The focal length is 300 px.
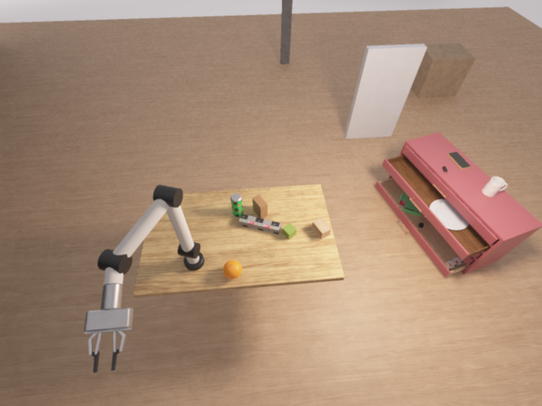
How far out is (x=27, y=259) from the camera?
6.825 feet

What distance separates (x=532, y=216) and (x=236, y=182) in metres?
2.026

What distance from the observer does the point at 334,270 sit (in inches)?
52.44

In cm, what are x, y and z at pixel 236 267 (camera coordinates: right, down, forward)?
(-14.8, 27.5, 126.1)

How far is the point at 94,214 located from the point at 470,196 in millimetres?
2680

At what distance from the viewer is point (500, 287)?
6.451 feet

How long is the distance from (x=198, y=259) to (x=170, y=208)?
1.269 ft

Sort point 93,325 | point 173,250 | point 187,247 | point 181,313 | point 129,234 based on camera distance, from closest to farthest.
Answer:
point 93,325
point 129,234
point 187,247
point 173,250
point 181,313

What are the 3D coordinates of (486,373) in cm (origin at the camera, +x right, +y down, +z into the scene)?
(120.2, 95.3, 165.5)

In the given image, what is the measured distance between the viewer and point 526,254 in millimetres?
2116

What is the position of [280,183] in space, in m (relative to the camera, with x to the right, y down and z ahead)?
(0.084, -0.164, 2.529)

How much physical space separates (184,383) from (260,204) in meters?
1.081

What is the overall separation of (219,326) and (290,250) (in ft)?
2.568

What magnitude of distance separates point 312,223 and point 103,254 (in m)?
0.892

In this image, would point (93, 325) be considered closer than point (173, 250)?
Yes

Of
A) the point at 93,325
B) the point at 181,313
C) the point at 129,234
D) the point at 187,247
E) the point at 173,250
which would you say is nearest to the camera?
the point at 93,325

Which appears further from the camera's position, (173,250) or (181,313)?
(181,313)

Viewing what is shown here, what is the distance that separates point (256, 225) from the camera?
1.439 m

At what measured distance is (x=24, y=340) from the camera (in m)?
1.755

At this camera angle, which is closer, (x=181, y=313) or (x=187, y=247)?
(x=187, y=247)

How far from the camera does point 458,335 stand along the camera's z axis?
5.839 ft

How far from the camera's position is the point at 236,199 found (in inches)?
55.47

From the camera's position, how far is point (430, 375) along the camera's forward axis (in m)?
1.650
